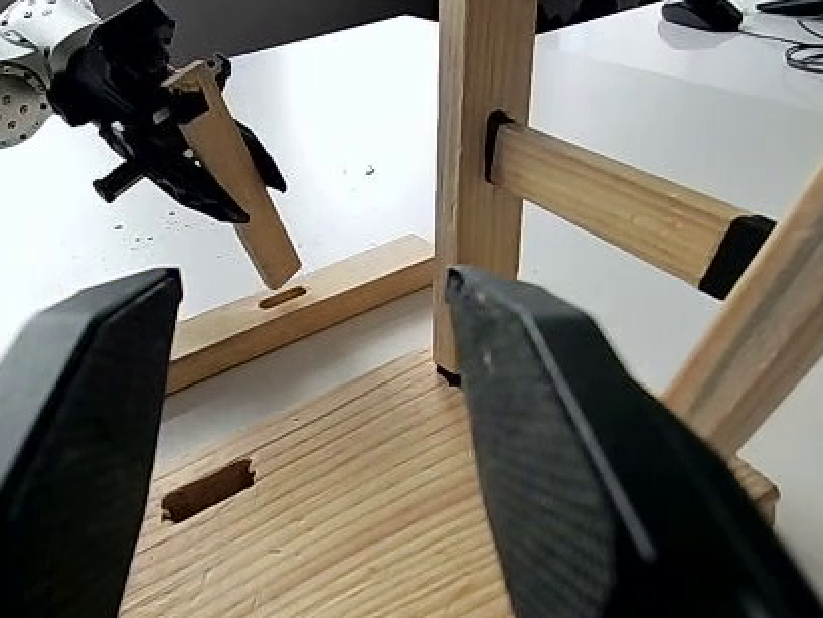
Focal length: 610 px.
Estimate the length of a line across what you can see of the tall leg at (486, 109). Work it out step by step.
Real size ~ 3.4 cm
Endpoints: (439, 106), (526, 112)
Size in pixels = sqrt((526 - 439)**2 + (112 - 106)**2) = 87 px
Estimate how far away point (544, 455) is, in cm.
6.7
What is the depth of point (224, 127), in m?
0.312
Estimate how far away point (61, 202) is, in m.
0.544
